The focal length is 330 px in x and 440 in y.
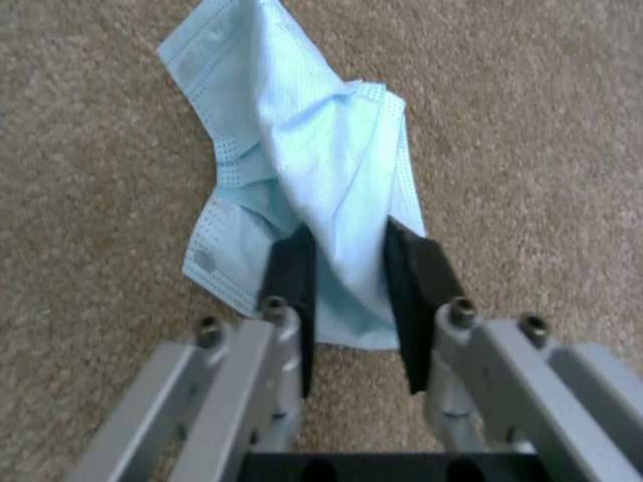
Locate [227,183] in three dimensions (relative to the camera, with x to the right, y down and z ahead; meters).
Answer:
(-0.037, -0.016, 0.126)

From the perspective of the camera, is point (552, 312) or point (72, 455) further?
point (552, 312)

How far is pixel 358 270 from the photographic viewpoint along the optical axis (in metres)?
0.116

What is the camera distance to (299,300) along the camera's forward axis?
0.086 m

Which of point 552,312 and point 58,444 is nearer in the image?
point 58,444

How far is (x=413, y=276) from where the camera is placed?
3.65 inches

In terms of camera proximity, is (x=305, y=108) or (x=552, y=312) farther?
(x=552, y=312)

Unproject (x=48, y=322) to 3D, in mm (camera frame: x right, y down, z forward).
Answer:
(-97, 22, 114)

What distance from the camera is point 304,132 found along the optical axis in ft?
0.383

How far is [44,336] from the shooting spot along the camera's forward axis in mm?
113

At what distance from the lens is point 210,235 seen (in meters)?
0.126

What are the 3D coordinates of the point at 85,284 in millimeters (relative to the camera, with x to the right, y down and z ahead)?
(-87, 12, 119)

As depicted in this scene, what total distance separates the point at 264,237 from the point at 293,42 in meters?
0.056

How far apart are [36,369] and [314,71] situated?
0.412ft

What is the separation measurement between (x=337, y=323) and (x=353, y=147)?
0.167ft

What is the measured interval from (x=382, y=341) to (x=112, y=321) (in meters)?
0.105

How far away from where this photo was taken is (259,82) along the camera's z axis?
11.5cm

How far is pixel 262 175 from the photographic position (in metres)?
0.125

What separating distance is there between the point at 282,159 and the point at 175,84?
0.200ft

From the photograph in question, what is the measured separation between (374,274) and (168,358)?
0.072 meters

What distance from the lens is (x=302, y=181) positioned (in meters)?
0.113
